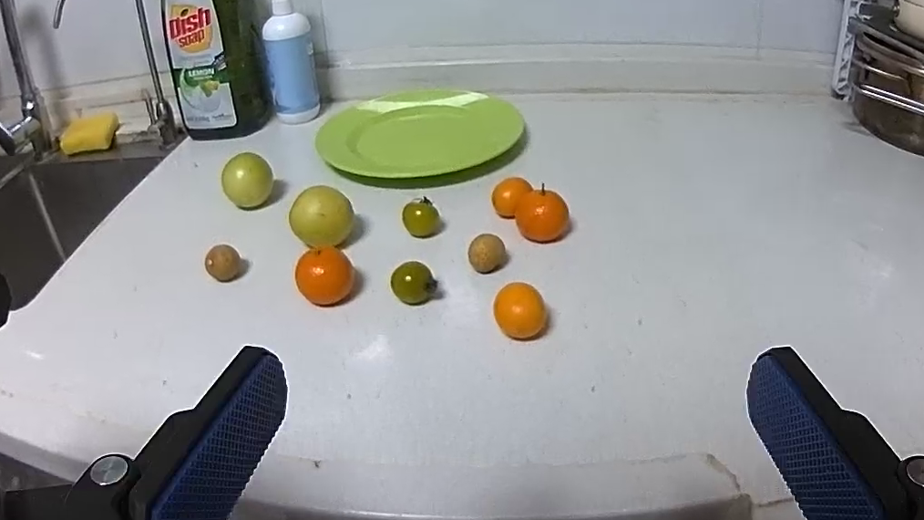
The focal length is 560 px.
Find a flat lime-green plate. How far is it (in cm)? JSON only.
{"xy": [421, 135], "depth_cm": 60.5}
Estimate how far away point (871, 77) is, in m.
0.587
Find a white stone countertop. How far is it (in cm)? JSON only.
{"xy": [693, 249], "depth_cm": 42.1}
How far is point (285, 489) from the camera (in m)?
0.238
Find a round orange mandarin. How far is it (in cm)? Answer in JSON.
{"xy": [519, 310], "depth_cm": 33.1}
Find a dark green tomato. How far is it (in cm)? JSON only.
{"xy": [412, 283], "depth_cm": 36.3}
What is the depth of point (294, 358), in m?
0.323
